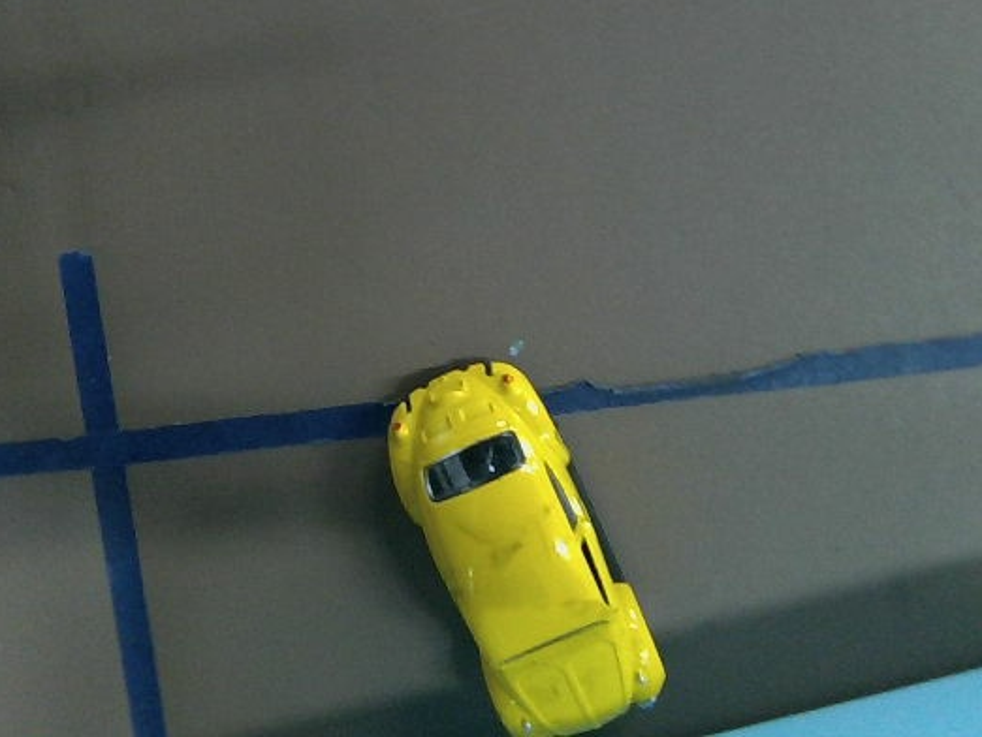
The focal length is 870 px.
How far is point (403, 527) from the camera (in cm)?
24.8
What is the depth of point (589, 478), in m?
0.247
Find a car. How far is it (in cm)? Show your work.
Pixel: (484, 478)
Endpoints: (447, 584), (594, 517)
Size in the image = √((594 - 447)² + (584 - 517)²) = 162 px
True size ≈ 4.3 cm
Depth = focal length · true size / size in the image = 870 · 4.3 / 162 = 23.1 cm
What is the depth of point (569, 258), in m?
0.243
